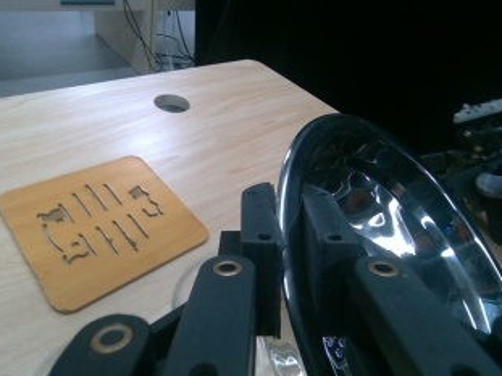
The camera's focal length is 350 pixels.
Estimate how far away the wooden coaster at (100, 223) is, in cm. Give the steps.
Actual size ≈ 13.9 cm
Opposite edges: (27, 259), (165, 185)
Size in pixels = √((165 − 27)² + (259 − 185)²) = 157 px
Depth = focal length × actual size / size in pixels = 350 × 13.9 / 157 = 31.0 cm
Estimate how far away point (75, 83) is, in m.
1.539
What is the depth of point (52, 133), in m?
0.389
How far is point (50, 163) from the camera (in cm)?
35.4
